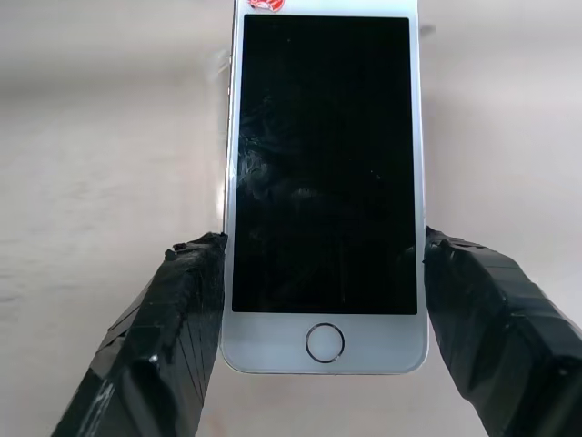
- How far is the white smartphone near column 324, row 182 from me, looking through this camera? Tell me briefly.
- Looking through the camera, the white smartphone near column 324, row 182 is about 10.1 cm away.
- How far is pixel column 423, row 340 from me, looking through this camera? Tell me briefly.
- Looking through the camera, pixel column 423, row 340 is about 9.6 cm away.
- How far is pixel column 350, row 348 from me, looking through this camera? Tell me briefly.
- Looking through the camera, pixel column 350, row 348 is about 9.5 cm away.
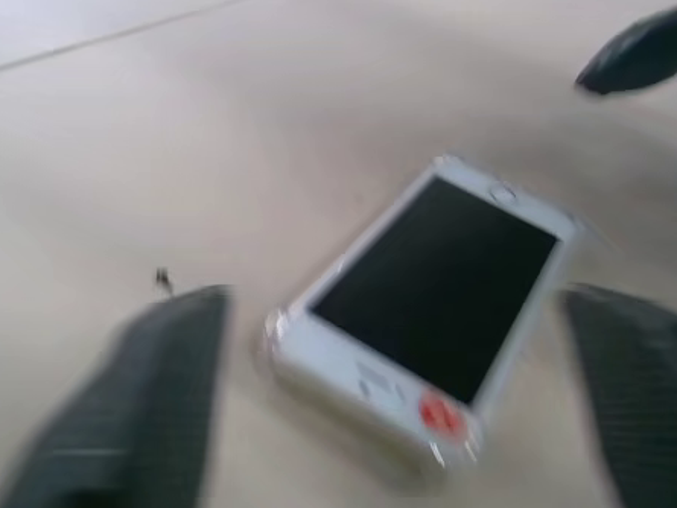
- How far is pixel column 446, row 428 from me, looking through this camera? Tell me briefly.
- Looking through the camera, pixel column 446, row 428 is about 13.2 cm away.
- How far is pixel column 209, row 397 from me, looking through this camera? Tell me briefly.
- Looking through the camera, pixel column 209, row 397 is about 8.9 cm away.
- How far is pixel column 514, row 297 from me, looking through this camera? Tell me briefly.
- Looking through the camera, pixel column 514, row 297 is about 17.4 cm away.
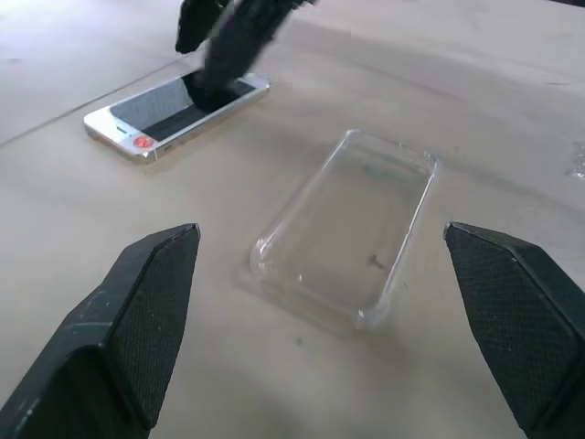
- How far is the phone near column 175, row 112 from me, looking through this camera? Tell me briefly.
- Looking through the camera, the phone near column 175, row 112 is about 22.3 cm away.
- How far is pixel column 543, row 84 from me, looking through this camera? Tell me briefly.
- Looking through the camera, pixel column 543, row 84 is about 30.2 cm away.
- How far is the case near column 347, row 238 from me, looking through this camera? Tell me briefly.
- Looking through the camera, the case near column 347, row 238 is about 16.4 cm away.
